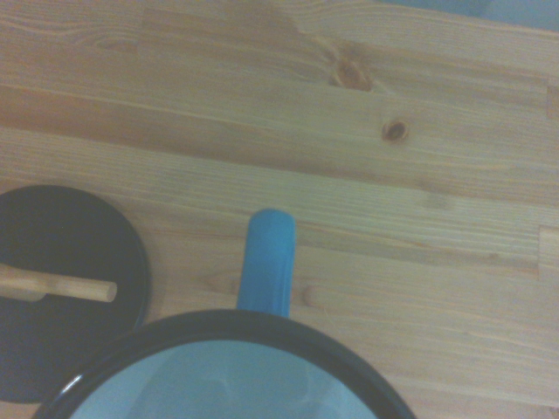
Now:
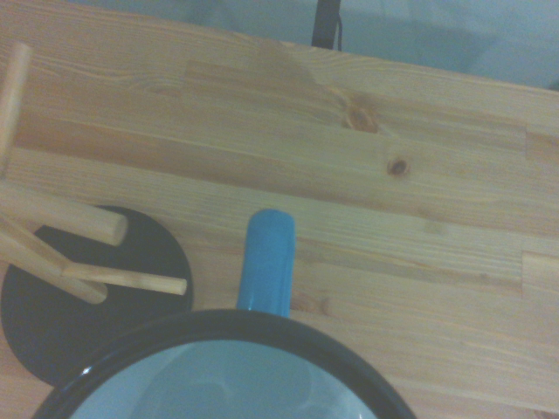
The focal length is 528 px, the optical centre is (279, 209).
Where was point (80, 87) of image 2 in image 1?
[20, 44]
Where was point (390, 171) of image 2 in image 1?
[386, 136]
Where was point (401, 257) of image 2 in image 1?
[397, 237]
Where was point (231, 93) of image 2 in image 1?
[197, 47]
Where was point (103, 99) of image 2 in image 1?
[47, 58]
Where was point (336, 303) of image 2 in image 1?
[321, 292]
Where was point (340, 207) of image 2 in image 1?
[325, 179]
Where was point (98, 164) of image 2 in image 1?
[42, 135]
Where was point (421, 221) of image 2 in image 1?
[421, 194]
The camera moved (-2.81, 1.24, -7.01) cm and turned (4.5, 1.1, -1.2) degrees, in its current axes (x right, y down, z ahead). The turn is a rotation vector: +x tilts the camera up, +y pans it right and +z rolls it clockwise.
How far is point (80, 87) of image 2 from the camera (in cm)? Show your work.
Match in image 1: (20, 44)
Lens distortion: small
Corrected for the turn = (20, 44) rotated by (-4.5, -1.1, 1.2) degrees = (16, 82)
Parallax in x = 16 - 80 = -64 px
Pixels from centre = 16 - 279 = -263 px
Depth = (focal length × move right - pixels from centre × move ahead) / parallax = (528 × (-2.81) - (-263) × (-7.01)) / (-64) = (-1483.68 - 1843.63) / (-64) = -3327.31 / (-64) = 52.0 cm
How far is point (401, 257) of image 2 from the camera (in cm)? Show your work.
Match in image 1: (397, 237)
Lens distortion: small
Corrected for the turn = (397, 237) rotated by (-4.5, -1.1, 1.2) degrees = (386, 281)
Parallax in y = 281 - 257 = 24 px
Pixels from centre = 281 - 209 = 72 px
Depth = (focal length × move down - pixels from centre × move ahead) / parallax = (528 × 1.24 - 72 × (-7.01)) / 24 = (654.72 - (-504.72)) / 24 = 1159.44 / 24 = 48.3 cm
